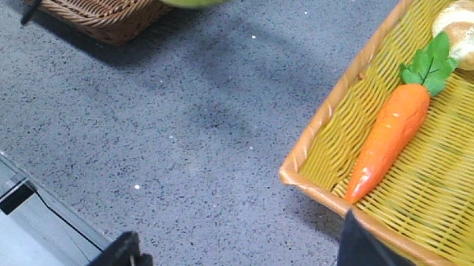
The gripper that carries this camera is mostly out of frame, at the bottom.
Check whether the toy carrot at column 402, row 114 sits less than 10 centimeters away from the jaw tips. Answer yes or no. -> no
What is the forward (approach-axis) distance from the jaw tips to the basket at column 431, row 209, in centimeters? -> 20.5 centimeters
Looking at the image, is the basket at column 431, row 209 situated on the gripper's left or right? -> right
